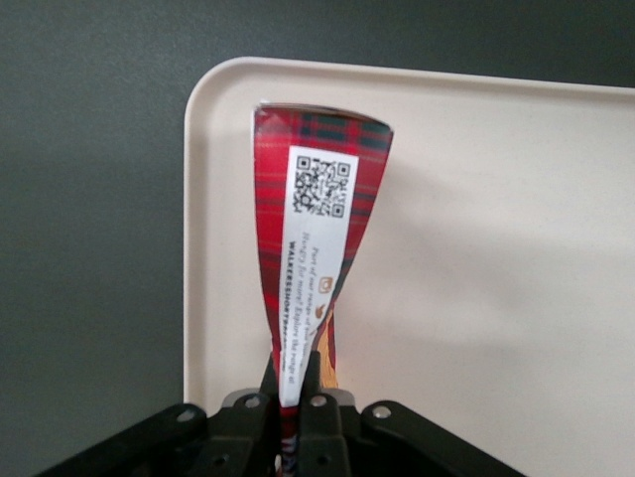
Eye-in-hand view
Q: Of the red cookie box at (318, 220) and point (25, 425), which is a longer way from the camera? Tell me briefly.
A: Point (25, 425), it's more distant.
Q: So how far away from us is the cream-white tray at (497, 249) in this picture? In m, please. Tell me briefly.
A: The cream-white tray at (497, 249) sits about 0.223 meters away.
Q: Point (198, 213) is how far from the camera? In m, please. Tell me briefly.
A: Maybe 0.218 meters.
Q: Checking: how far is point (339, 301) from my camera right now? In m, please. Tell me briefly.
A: Somewhere near 0.230 meters.
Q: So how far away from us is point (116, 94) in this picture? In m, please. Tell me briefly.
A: About 0.209 meters from the camera.
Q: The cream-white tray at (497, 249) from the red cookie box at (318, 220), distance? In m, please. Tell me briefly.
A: Around 0.150 meters, point to point.
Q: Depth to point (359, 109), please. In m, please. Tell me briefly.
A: I'd say 0.207 meters.
